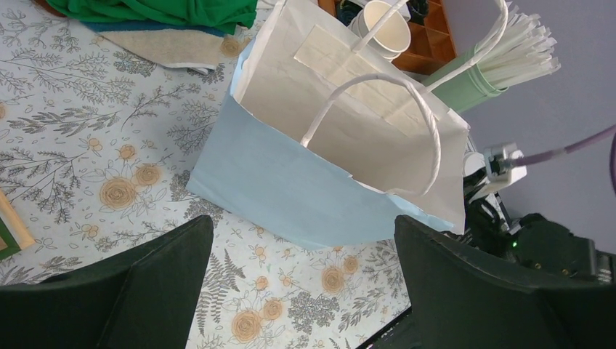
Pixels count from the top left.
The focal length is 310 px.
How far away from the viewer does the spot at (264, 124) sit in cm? 20.7 cm
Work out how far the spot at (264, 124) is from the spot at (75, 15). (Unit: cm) 37.1 cm
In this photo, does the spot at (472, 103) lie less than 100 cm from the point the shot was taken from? yep
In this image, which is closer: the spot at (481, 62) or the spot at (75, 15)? the spot at (75, 15)
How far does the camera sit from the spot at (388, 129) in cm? 34.4 cm
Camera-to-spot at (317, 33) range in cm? 27.1 cm
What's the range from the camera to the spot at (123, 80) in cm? 42.6 cm
